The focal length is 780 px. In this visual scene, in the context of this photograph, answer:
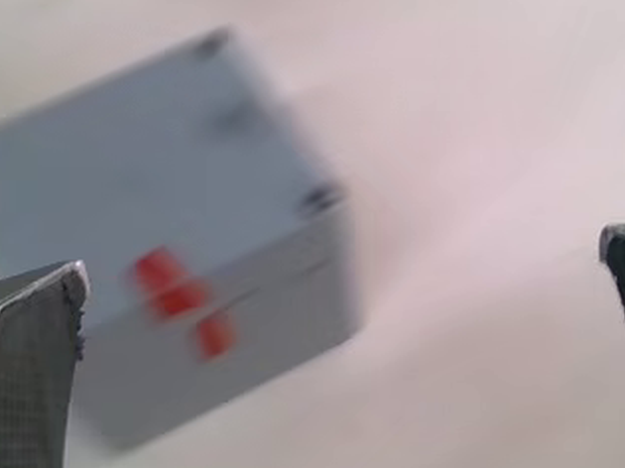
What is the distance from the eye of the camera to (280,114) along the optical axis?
7.37 inches

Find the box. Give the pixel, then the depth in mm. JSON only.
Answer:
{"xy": [163, 233], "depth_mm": 169}

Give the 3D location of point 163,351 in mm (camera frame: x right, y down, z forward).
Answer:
(-33, 27, 176)

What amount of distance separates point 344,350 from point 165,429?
0.169 ft

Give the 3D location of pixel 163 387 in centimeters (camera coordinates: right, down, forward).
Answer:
(-3.5, 3.7, 18.7)

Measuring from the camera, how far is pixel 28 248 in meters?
0.17

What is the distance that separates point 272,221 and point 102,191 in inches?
1.59

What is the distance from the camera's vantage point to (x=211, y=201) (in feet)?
0.57

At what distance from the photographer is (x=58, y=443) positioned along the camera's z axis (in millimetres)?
90

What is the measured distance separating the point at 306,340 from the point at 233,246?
0.150 feet

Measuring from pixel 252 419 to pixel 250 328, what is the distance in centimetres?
3.2

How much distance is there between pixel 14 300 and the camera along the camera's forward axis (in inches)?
3.20

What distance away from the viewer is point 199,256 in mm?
165

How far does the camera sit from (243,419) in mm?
204

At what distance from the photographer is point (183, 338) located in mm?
176
